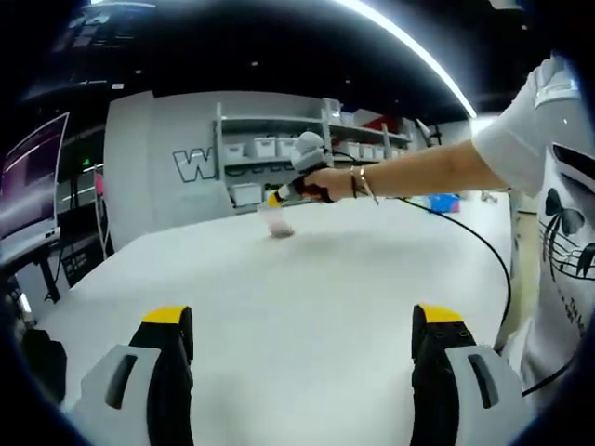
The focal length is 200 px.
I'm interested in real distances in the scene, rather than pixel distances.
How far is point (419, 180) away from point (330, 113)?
9.671 ft

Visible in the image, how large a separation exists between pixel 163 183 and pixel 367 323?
113.00 inches

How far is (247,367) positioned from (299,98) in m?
3.988

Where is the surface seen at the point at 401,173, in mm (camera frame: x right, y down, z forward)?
(168, -82, 293)

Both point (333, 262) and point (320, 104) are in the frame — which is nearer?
point (333, 262)

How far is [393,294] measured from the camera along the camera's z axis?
19.3 cm

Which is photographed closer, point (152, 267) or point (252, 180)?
point (152, 267)

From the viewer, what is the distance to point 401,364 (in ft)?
0.325

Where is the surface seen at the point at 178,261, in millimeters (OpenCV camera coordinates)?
(-282, 90, 382)

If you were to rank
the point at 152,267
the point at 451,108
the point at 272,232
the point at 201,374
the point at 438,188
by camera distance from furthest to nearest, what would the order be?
the point at 451,108, the point at 272,232, the point at 152,267, the point at 438,188, the point at 201,374

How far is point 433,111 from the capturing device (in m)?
3.608

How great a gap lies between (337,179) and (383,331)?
267 mm

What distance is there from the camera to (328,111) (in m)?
2.690

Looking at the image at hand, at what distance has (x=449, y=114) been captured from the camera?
353.9 cm

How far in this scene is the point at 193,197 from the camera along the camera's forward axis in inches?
49.05

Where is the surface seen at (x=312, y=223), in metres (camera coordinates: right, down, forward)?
(0.039, 0.004, 0.652)

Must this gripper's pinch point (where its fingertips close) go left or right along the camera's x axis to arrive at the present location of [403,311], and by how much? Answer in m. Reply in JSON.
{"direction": "right", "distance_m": 0.103}

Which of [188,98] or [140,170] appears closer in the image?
[140,170]

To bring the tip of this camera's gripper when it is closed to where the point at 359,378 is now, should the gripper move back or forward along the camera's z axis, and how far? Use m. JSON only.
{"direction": "back", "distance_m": 0.027}

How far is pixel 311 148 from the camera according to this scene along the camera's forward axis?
1.160 feet

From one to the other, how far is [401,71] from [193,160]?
3.755m

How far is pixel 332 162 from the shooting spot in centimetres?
273.9

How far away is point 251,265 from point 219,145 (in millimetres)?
2064

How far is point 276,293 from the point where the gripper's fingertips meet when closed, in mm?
119

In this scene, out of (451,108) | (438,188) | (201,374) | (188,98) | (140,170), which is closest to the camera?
(201,374)

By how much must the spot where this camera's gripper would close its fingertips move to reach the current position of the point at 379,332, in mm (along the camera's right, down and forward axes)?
(70, 44, 16)

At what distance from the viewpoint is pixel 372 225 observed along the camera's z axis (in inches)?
20.98
